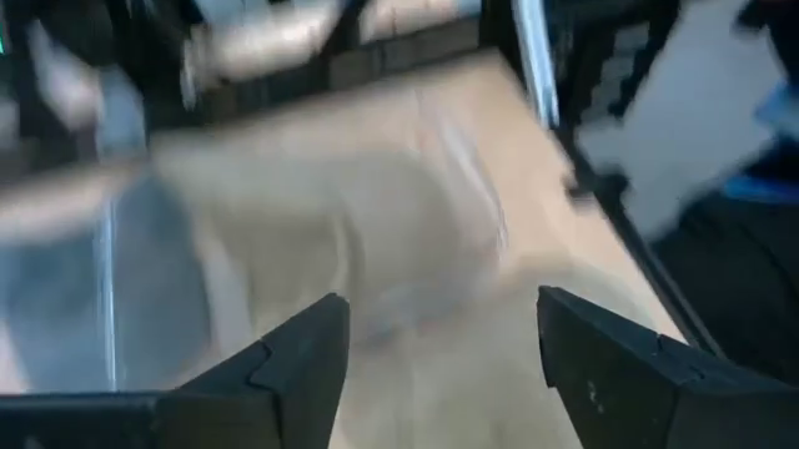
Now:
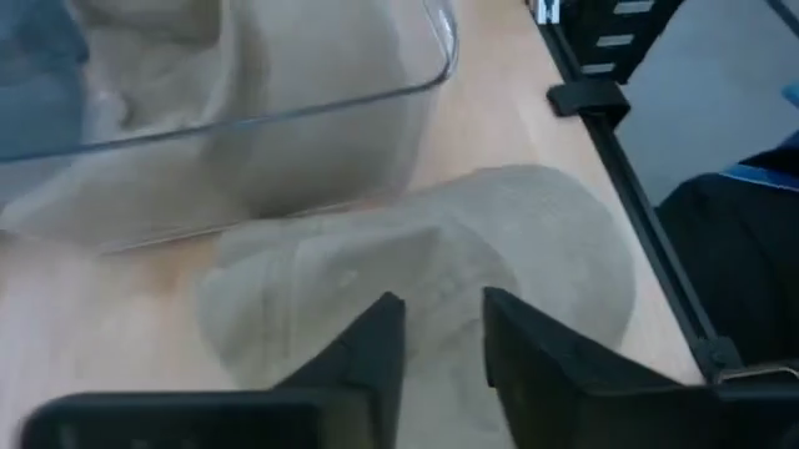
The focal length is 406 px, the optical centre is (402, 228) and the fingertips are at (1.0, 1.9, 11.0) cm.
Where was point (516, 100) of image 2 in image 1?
[538, 197]
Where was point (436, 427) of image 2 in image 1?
out of view
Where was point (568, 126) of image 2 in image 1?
[587, 216]
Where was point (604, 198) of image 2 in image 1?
[628, 279]
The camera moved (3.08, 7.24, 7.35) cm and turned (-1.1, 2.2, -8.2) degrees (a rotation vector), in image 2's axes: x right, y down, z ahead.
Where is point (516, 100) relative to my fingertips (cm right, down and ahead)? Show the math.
Same point in image 1: (538, 197)
Lens distortion: small
Corrected for the turn = (538, 197) rotated by (1.1, -2.2, 8.2) degrees = (525, 208)
Shift in y = 208 - 100 = 108 px
Pixels from centre = 208 - 228 = -20 px
Depth = (focal length × move down - pixels from centre × move ahead) / shift = (406 × 7.24 - (-20) × 7.35) / 108 = (2939.44 - (-147)) / 108 = 3086.44 / 108 = 28.6 cm
Right of the camera = (x - centre x) × depth / focal length = (516 - 402) × 28.6 / 406 = 8.0 cm
Down from the camera = (y - centre y) × depth / focal length = (100 - 228) × 28.6 / 406 = -9.0 cm
Offset = (right, down, depth) - fingertips = (8.0, -9.0, 28.6) - (1.0, 1.9, 11.0) = (7.0, -10.9, 17.6) cm
Would closing now pinch that exact spot? no
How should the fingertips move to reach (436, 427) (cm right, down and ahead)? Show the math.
Same point in image 1: out of view, so can't triangulate
Depth by eye ≈ 17.8 cm
Right of the camera = (x - centre x) × depth / focal length = (436 - 402) × 17.8 / 406 = 1.5 cm
Down from the camera = (y - centre y) × depth / focal length = (427 - 228) × 17.8 / 406 = 8.7 cm
Offset = (right, down, depth) - fingertips = (1.5, 8.7, 17.8) - (1.0, 1.9, 11.0) = (0.5, 6.8, 6.8) cm
Would closing now pinch that exact spot? no
